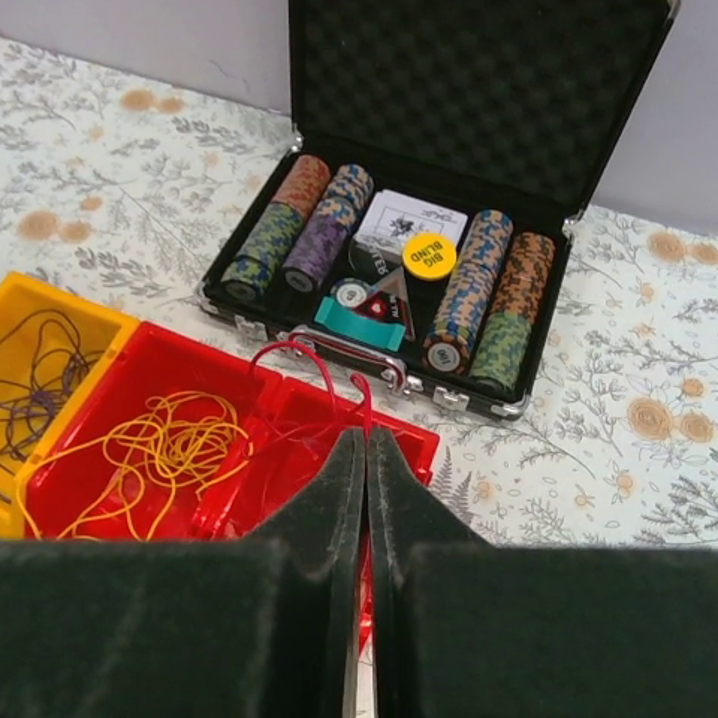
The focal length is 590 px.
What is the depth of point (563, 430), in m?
0.50
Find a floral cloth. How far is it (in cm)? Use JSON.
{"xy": [687, 422], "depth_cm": 50.6}
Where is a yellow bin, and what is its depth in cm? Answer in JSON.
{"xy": [15, 337], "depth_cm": 46.6}
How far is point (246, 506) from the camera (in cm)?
40.5
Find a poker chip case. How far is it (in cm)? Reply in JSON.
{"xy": [473, 105], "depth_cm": 52.0}
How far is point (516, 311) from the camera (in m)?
0.50
